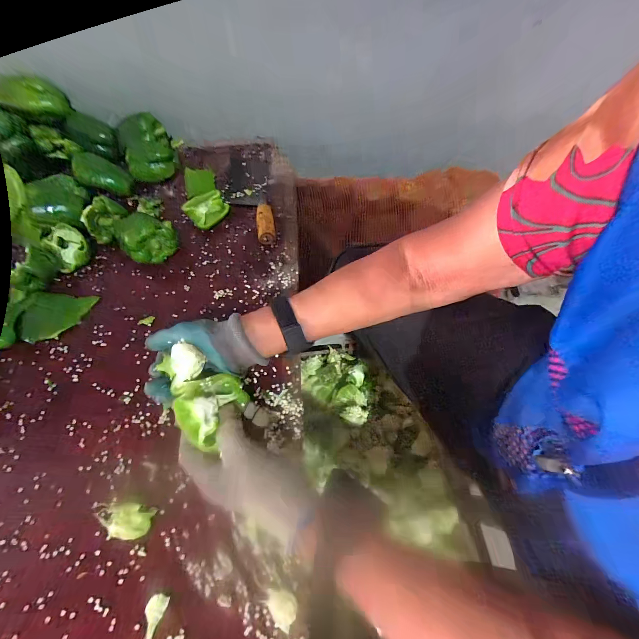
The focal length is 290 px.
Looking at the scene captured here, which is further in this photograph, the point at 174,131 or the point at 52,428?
the point at 174,131

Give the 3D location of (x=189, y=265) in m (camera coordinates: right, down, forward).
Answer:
(-0.228, -0.095, 0.507)

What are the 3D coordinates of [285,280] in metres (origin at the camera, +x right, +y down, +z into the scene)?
(-0.057, -0.067, 0.497)

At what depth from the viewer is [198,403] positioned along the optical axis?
307 millimetres

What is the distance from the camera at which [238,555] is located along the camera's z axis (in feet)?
1.044

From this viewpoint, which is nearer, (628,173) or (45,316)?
(628,173)

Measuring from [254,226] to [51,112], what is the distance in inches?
18.22

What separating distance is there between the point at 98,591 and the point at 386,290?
0.436 meters

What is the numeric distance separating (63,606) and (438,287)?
0.505 metres

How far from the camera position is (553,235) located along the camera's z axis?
200 millimetres

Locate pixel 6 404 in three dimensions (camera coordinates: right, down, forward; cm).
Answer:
(-43.2, 11.8, 40.0)

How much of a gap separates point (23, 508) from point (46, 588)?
0.095m

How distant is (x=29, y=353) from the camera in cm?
43.4

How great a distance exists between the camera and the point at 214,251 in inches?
20.70

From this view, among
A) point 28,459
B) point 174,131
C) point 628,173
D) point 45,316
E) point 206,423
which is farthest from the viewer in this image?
point 174,131

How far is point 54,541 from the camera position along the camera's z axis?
328 mm

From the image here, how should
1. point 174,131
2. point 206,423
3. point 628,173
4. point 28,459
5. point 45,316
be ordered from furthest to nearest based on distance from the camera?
point 174,131 > point 45,316 > point 28,459 > point 206,423 > point 628,173

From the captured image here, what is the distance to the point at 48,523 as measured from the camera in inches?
13.28

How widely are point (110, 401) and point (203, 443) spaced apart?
8.07 inches

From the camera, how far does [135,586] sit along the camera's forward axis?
0.306 metres

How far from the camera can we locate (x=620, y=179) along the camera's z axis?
0.538ft

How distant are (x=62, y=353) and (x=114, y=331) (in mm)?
75

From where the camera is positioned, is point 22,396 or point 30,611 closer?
point 30,611
